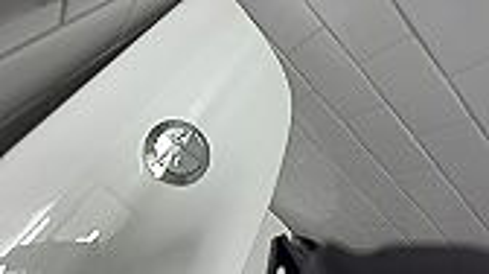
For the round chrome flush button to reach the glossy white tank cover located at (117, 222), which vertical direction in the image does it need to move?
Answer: down
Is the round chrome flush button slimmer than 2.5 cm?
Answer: no
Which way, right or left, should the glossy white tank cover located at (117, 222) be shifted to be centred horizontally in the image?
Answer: right
